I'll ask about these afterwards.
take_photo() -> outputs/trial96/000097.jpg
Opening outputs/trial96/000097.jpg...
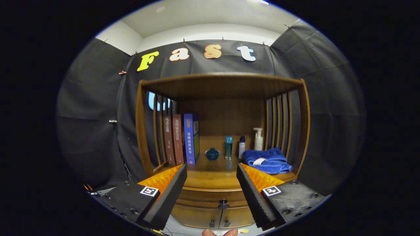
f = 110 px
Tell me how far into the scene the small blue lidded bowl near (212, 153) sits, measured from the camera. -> 54.6 centimetres
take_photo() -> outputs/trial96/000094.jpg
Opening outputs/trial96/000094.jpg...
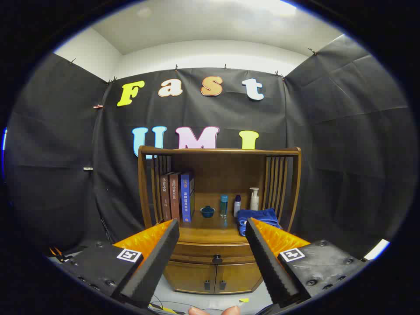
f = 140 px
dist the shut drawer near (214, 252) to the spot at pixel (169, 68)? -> 184.5 centimetres
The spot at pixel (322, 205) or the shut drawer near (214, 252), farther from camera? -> the spot at pixel (322, 205)
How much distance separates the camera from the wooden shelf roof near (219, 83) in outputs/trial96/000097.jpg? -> 35.4 centimetres
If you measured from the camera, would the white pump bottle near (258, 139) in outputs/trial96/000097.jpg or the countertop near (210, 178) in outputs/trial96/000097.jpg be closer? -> the countertop
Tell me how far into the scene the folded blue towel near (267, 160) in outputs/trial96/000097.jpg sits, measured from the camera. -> 36.5 centimetres
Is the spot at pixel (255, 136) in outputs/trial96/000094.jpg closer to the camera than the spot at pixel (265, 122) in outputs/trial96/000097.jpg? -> no
